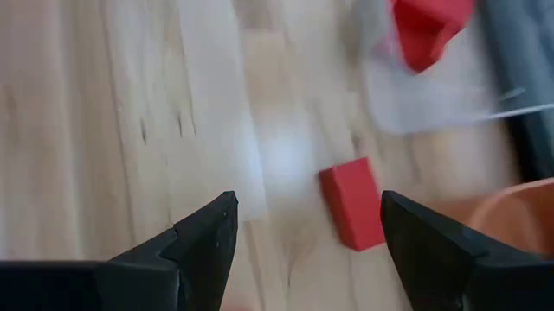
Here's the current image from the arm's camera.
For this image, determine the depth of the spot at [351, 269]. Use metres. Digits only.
0.215
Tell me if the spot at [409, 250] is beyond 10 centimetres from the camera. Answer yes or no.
No.
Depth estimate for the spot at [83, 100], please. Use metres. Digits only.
0.203
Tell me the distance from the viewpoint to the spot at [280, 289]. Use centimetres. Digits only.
20.5
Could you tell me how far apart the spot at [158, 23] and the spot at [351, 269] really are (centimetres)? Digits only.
24.4
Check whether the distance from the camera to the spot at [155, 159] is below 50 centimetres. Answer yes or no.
Yes.
